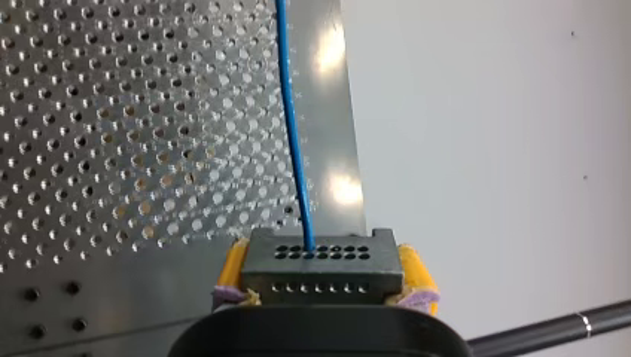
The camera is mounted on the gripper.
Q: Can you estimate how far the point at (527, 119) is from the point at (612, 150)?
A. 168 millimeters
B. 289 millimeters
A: B
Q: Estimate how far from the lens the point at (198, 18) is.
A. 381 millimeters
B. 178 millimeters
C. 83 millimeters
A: A
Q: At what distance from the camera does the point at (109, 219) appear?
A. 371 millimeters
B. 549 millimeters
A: A
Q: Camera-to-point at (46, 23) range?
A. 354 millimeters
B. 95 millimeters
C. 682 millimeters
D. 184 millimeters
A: A
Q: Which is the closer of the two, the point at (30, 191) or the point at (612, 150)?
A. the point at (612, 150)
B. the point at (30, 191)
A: B
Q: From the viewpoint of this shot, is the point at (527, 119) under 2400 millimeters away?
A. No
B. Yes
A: B
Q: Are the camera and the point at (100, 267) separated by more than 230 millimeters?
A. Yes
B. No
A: A
